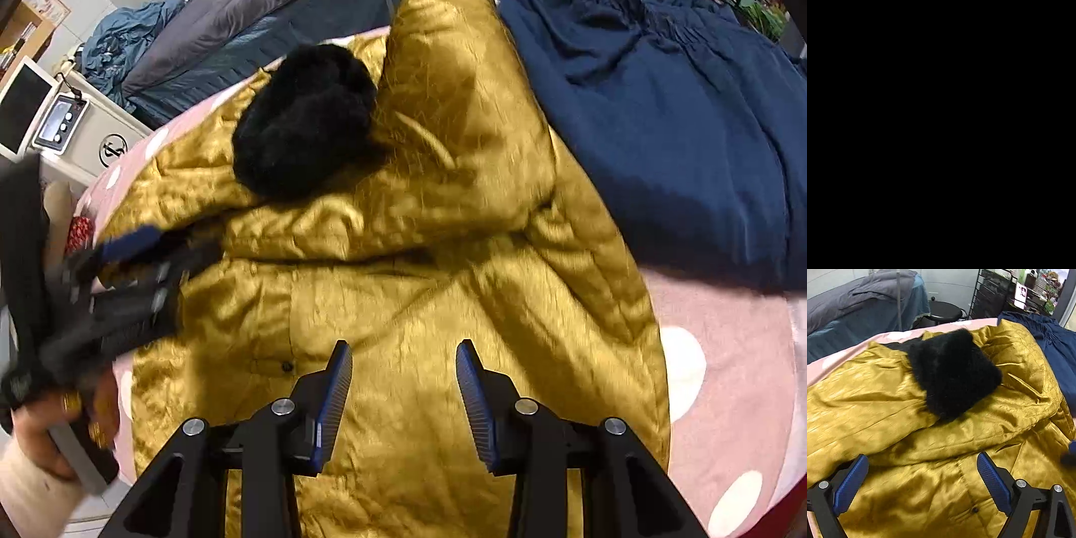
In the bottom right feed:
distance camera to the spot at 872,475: 17 cm
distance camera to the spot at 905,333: 38 cm
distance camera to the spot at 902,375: 21 cm
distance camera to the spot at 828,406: 18 cm
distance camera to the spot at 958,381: 20 cm
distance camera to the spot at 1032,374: 20 cm
